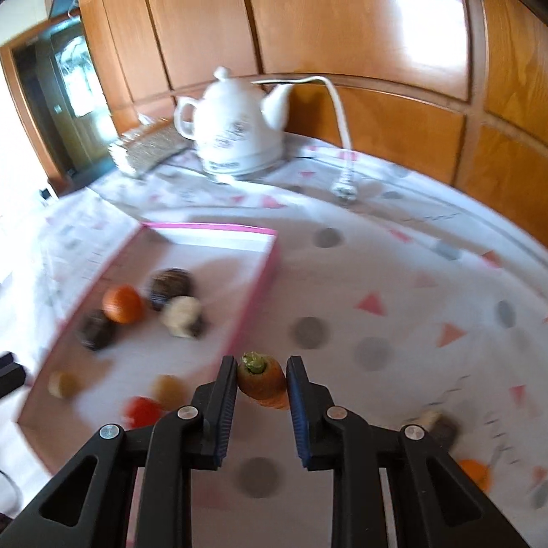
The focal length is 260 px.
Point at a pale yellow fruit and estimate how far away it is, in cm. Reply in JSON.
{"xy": [169, 390], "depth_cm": 16.7}
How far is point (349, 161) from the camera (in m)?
0.28
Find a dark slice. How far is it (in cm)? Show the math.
Pixel: (174, 282)
Opposite edges: (149, 296), (191, 276)
Apparent size = sqrt((191 - 149)**2 + (296 - 276)**2) = 47 px
Physical size ~ 4.4 cm
Distance from the camera = focal length * physical size / apparent size = 260 * 4.4 / 47 = 24.3 cm
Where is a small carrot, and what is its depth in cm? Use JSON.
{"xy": [261, 377], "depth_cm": 10.8}
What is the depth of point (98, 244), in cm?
36.0
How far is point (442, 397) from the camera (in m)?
0.15
